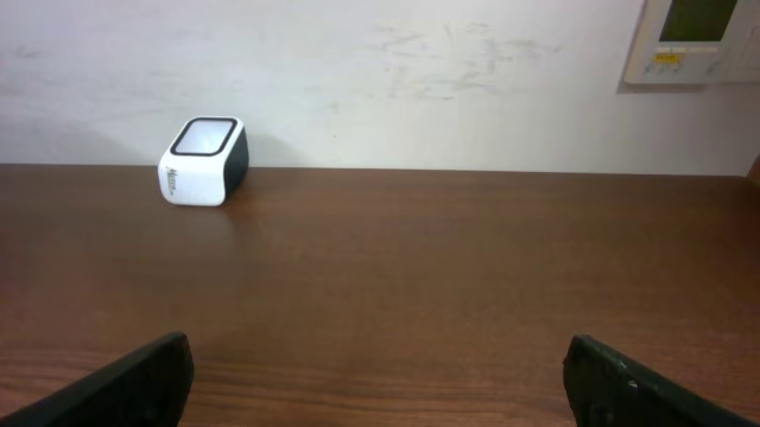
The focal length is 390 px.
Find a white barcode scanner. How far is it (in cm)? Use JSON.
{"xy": [204, 160], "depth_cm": 49.6}
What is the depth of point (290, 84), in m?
0.573
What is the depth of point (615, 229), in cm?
47.3
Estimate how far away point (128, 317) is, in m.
0.340
